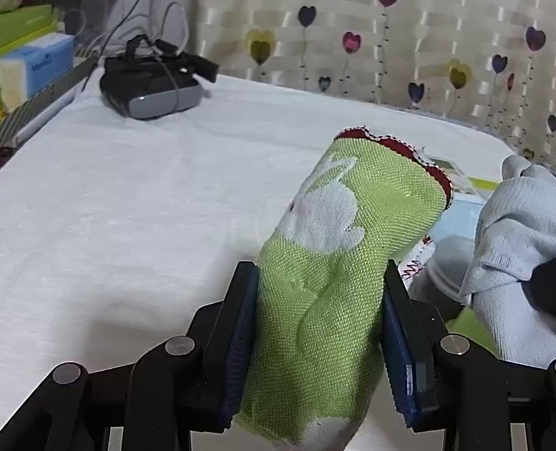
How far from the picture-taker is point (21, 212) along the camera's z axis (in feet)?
1.036

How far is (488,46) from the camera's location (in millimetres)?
714

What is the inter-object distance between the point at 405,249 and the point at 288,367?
0.163 feet

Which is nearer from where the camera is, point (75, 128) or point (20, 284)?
point (20, 284)

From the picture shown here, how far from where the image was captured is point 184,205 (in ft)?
1.212

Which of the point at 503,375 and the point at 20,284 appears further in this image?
the point at 20,284

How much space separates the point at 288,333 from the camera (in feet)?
0.348

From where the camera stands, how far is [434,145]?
566 millimetres

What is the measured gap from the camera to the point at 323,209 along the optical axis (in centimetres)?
11.9

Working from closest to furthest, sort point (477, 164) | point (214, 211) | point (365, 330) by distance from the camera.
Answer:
point (365, 330) < point (214, 211) < point (477, 164)

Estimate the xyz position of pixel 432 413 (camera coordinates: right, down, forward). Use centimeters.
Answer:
(3.0, 3.9, 6.7)

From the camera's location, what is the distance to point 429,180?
0.122m

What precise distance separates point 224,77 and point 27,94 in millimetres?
339

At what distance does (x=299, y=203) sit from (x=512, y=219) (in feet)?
0.252

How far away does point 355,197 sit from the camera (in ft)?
0.384

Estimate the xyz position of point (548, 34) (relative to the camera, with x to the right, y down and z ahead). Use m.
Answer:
(0.678, -0.461, 0.708)

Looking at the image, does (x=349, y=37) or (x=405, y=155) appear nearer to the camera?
(x=405, y=155)

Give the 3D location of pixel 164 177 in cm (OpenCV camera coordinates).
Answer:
(-12.1, -4.8, 39.8)

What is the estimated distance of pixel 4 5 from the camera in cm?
44.3

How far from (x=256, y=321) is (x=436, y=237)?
0.247 metres

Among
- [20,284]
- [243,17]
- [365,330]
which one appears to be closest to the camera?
[365,330]

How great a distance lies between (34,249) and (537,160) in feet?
3.771

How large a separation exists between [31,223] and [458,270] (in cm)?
37.0
